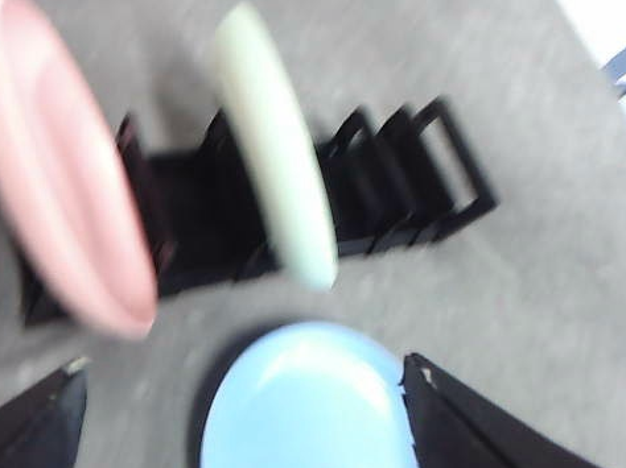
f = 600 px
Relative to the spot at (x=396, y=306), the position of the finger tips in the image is lower.
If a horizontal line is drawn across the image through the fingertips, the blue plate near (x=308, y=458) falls below it.
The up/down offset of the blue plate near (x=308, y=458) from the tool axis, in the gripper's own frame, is 232 mm down.
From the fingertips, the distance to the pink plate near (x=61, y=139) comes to 321 mm.
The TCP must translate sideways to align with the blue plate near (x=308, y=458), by 43 mm right.
